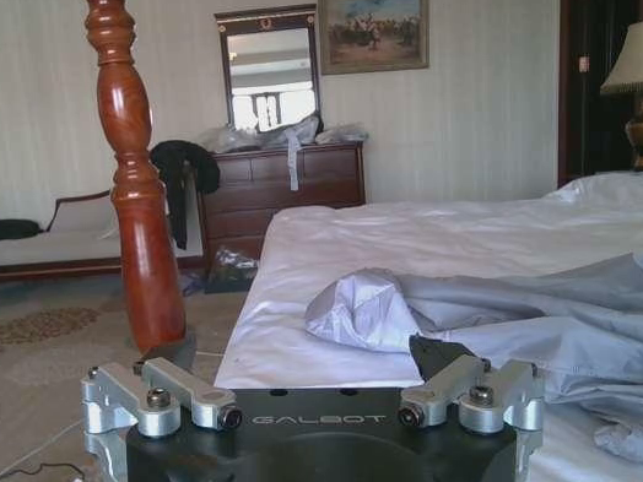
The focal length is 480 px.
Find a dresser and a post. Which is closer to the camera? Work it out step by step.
Dresser: at (236, 214), depth ≈ 340.1 cm
Post: at (155, 302), depth ≈ 79.5 cm
Compare the depths: 79.5 < 340.1
Closer to the camera: post
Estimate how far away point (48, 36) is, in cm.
369.6
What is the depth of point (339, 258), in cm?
104.3
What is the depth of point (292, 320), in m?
0.698
